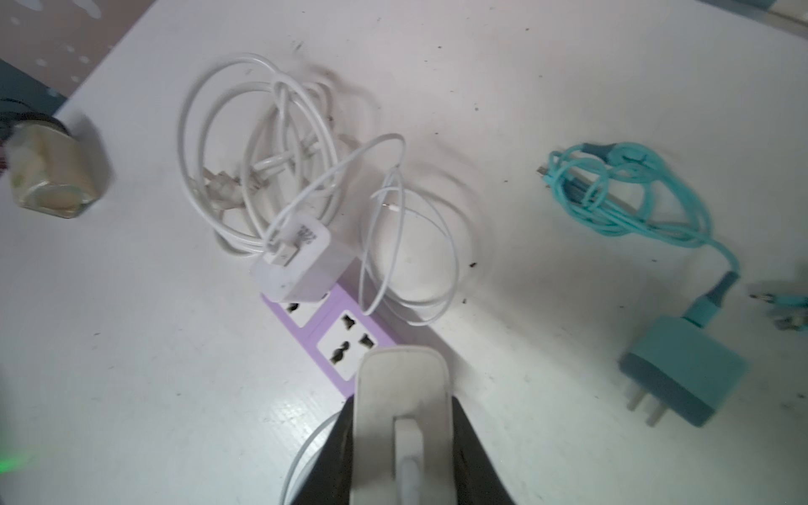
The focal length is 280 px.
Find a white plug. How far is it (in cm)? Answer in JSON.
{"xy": [296, 272], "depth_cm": 16.3}
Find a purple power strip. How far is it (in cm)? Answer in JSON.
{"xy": [341, 306], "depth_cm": 20.7}
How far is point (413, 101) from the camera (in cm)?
27.0
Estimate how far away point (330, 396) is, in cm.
22.4
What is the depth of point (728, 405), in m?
0.180
